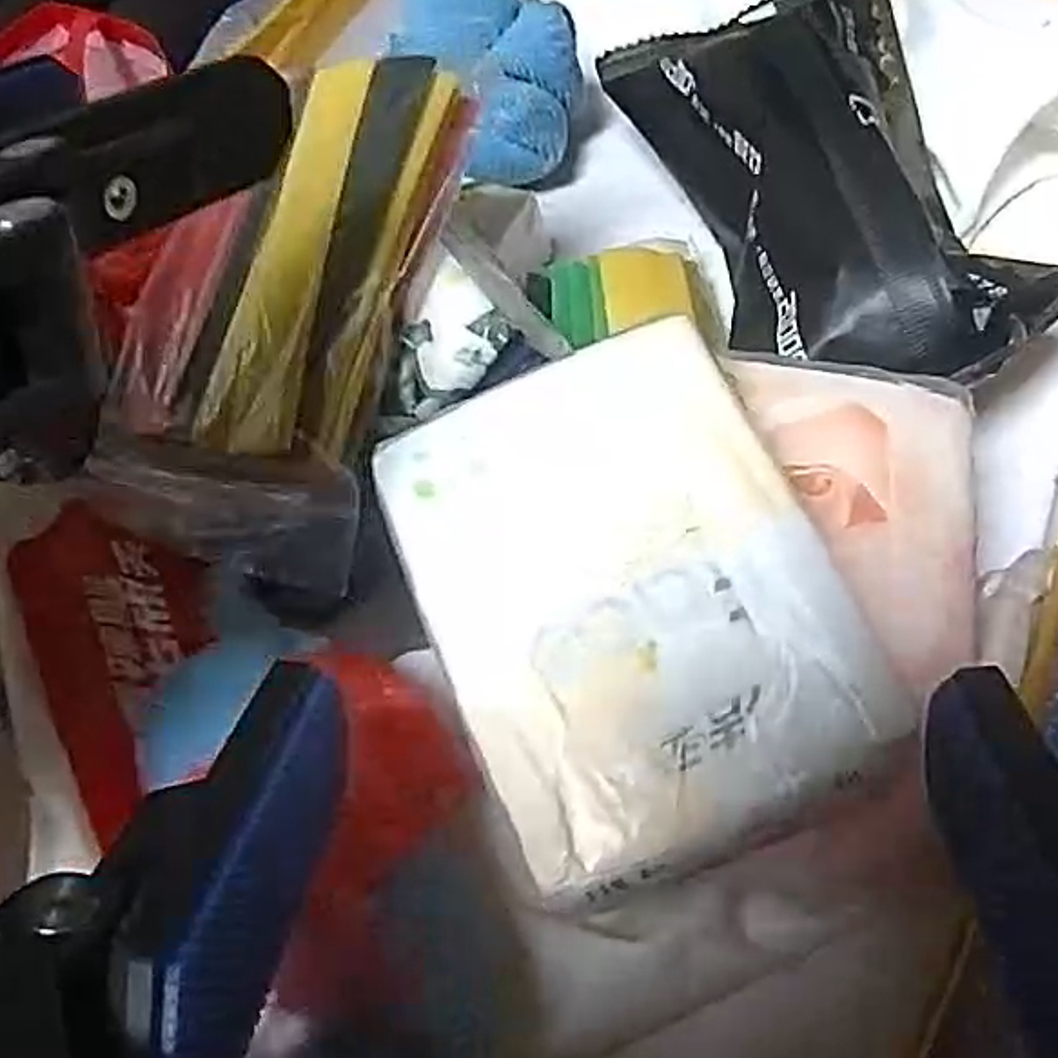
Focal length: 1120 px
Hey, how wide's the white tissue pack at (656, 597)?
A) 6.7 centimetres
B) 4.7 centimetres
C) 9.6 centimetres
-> B
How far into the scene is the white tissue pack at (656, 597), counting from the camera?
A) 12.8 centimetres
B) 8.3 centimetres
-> A
